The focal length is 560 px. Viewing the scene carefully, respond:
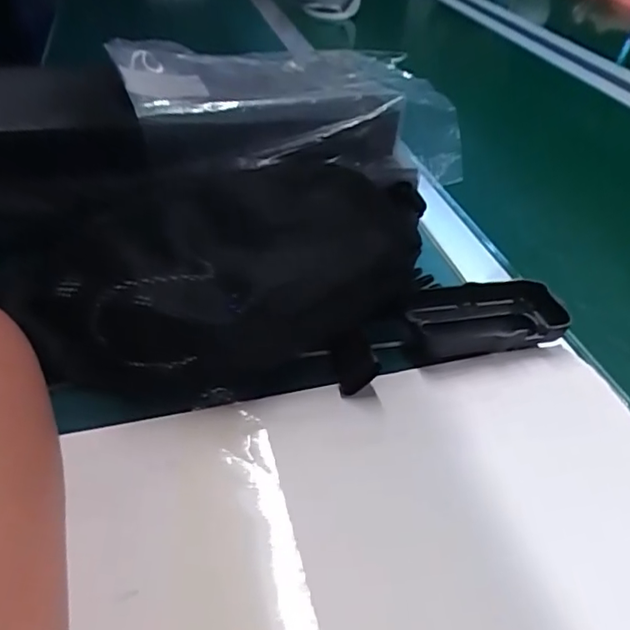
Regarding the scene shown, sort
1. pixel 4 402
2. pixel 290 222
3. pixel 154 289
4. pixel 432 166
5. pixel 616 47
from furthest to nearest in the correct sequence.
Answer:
pixel 616 47
pixel 432 166
pixel 290 222
pixel 154 289
pixel 4 402

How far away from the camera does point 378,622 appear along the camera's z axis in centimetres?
24.6

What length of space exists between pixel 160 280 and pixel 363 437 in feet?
0.469

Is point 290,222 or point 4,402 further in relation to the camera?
point 290,222

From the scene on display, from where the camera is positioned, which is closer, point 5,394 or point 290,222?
point 5,394

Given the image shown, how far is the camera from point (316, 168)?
0.388 m

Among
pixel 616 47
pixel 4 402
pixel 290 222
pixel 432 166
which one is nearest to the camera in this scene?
pixel 4 402

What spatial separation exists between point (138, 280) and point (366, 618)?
20.2 cm

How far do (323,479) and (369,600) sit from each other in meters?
0.063

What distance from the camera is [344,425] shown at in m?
0.320

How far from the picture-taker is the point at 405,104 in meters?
0.431

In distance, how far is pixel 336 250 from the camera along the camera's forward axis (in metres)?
0.357

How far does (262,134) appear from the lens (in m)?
0.410

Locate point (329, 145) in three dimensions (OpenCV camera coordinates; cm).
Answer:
(1.1, -12.2, 40.7)

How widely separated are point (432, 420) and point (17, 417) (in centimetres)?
21.2

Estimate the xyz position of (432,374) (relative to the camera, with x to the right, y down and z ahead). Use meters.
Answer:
(0.074, 0.037, 0.355)

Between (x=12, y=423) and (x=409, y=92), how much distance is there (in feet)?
1.182

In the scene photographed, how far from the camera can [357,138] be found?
0.418 m

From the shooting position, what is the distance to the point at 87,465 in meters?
0.284

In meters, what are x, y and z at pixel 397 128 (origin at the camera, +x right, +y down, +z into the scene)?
(0.062, -0.142, 0.429)

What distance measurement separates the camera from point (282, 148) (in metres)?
0.406
